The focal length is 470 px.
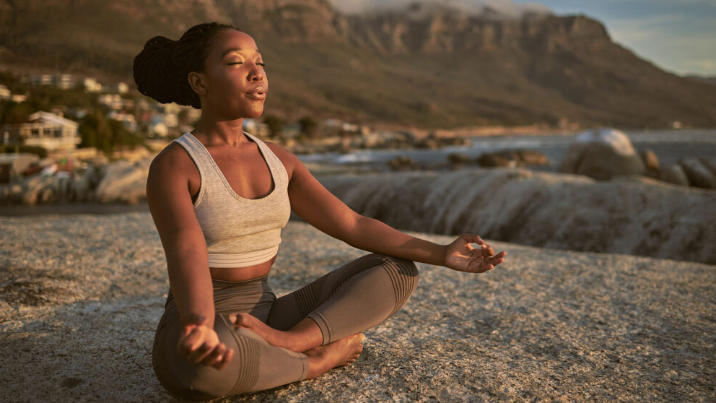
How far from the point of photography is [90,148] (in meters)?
30.8

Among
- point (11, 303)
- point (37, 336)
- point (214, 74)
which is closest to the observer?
point (214, 74)

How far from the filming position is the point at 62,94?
178 ft

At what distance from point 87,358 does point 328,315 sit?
145 centimetres

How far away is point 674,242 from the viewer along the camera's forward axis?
19.2 feet

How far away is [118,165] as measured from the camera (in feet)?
55.3

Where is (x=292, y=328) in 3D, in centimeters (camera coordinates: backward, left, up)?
(-189, 26, -51)

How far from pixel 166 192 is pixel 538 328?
245cm

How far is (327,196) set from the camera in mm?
2255

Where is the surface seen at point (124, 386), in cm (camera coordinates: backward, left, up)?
(-212, 105, -84)

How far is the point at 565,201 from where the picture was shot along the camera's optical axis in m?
6.99

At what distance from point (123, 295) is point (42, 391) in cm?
192

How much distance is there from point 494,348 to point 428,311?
2.66 ft

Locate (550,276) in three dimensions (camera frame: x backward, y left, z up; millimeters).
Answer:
(-4470, -1836, -719)

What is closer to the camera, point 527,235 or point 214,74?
point 214,74

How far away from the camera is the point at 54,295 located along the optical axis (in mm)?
3642

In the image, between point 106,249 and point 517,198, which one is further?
point 517,198

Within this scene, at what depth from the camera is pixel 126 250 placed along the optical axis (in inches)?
214

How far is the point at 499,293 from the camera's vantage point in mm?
3914

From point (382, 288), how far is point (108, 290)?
3006 mm

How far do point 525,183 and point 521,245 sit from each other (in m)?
1.76

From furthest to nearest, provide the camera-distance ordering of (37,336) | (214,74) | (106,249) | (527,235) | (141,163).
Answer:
(141,163) → (527,235) → (106,249) → (37,336) → (214,74)

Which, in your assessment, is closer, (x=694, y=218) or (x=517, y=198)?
(x=694, y=218)
